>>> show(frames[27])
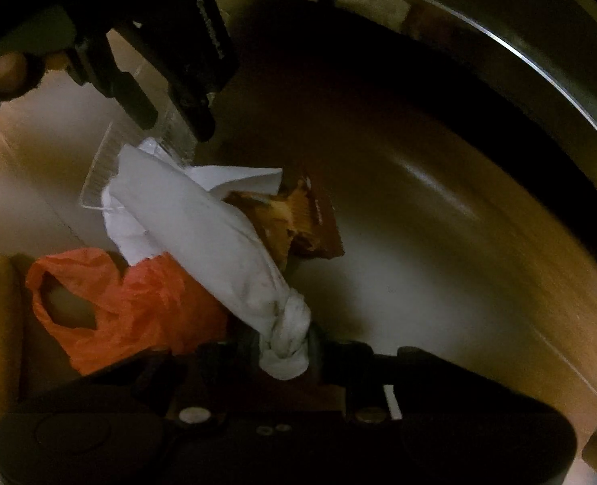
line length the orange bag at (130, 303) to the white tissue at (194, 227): 7.6 cm
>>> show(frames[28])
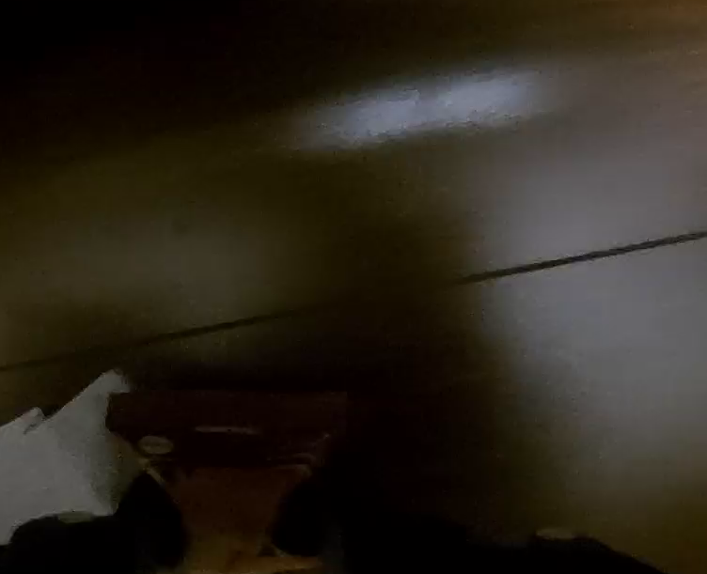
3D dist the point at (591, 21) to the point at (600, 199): 4.6 cm
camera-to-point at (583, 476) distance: 17.3 cm
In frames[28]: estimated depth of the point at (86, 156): 17.3 cm
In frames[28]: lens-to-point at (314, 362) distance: 17.5 cm
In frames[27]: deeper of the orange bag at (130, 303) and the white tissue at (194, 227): the orange bag
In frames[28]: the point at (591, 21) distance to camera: 16.3 cm
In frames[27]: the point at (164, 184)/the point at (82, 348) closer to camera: the point at (164, 184)
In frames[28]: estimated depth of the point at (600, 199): 16.7 cm
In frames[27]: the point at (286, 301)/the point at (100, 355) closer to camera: the point at (286, 301)
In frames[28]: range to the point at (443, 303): 17.2 cm
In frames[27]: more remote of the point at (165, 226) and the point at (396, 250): the point at (396, 250)
